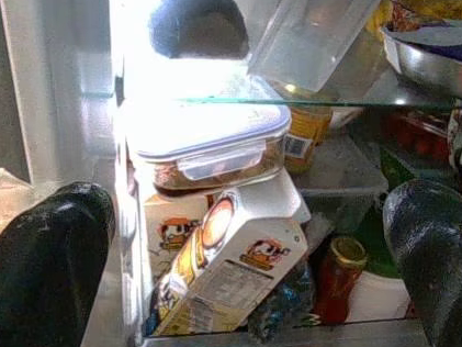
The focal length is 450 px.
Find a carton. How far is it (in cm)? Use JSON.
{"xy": [235, 257], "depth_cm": 38.1}
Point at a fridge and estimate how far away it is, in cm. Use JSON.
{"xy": [27, 14], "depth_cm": 11.9}
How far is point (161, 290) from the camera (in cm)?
45.0
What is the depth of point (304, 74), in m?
0.286
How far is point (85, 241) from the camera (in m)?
0.086
